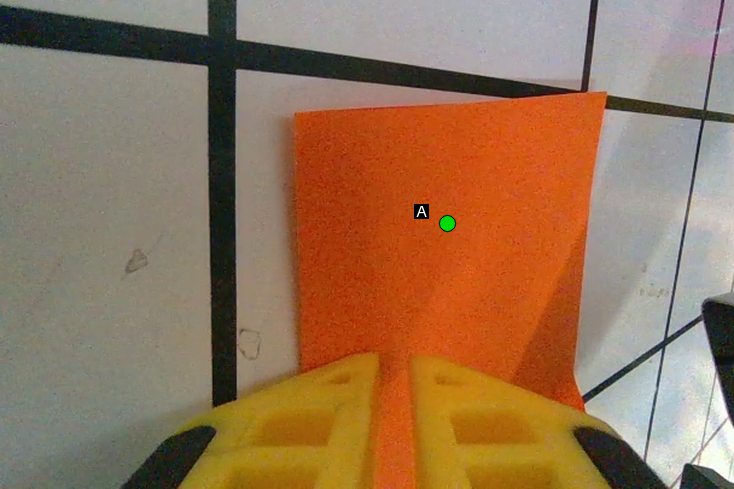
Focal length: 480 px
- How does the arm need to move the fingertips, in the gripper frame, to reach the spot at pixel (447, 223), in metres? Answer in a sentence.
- The TCP reaches the spot at pixel (447, 223) after a tool-frame translation of 0.012 m right, 0.024 m up and 0.018 m forward.
